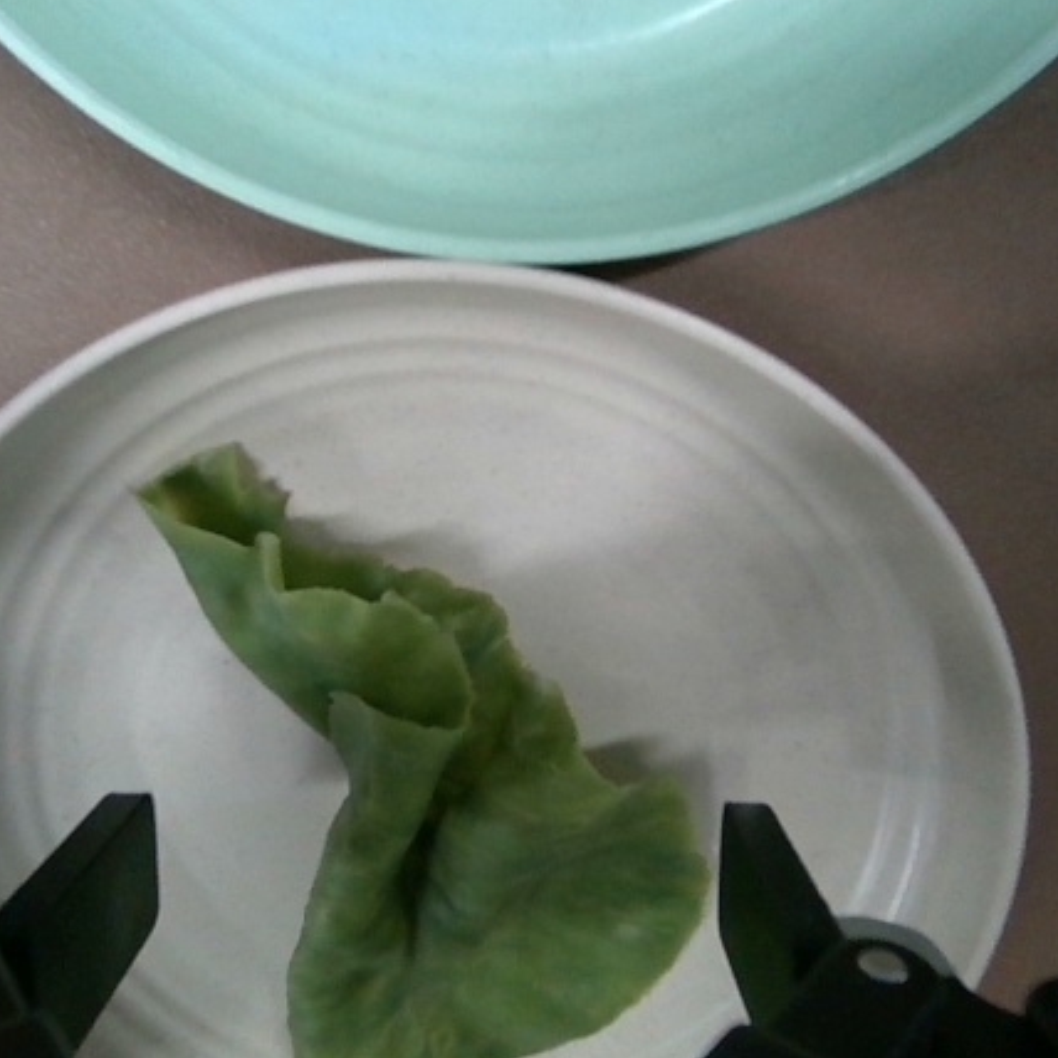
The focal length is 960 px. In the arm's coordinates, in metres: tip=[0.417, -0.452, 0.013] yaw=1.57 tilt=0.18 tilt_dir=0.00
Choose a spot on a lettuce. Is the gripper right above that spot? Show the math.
Lettuce: at (428, 821)
Going straight down, the gripper lands at: (439, 847)
Error right in the image ≈ -0.001 m
Error up in the image ≈ 0.007 m
Image right, in the arm's axes = (cos(yaw), sin(yaw)) = (cos(1.57), sin(1.57)) = (0.001, 1.000)
Image up, in the arm's axes = (-sin(yaw), cos(yaw)) = (-1.000, 0.001)
Move = error right * image right + error up * image up = -0.001 * (0.001, 1.000) + 0.007 * (-1.000, 0.001) = (-0.007, -0.001) m
Target = tip + move = (0.417, -0.452) + (-0.007, -0.001) = (0.410, -0.453) m
Distance to move = sqrt((-0.007)^2 + (-0.001)^2) = 0.007 m
Lined up (within 0.02 m)? 0.007 < 0.02, so yes
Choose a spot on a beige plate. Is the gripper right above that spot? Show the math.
Beige plate: at (789, 550)
Going straight down, the gripper lands at: (439, 847)
Error right in the image ≈ 0.060 m
Error up in the image ≈ 0.049 m
Image right, in the arm's axes = (cos(yaw), sin(yaw)) = (cos(1.57), sin(1.57)) = (0.001, 1.000)
Image up, in the arm's axes = (-sin(yaw), cos(yaw)) = (-1.000, 0.001)
Move = error right * image right + error up * image up = 0.060 * (0.001, 1.000) + 0.049 * (-1.000, 0.001) = (-0.049, 0.060) m
Target = tip + move = (0.417, -0.452) + (-0.049, 0.060) = (0.368, -0.392) m
Distance to move = sqrt((-0.049)^2 + 0.060^2) = 0.077 m
Lined up (within 0.02 m)? 0.077 >= 0.02, so no
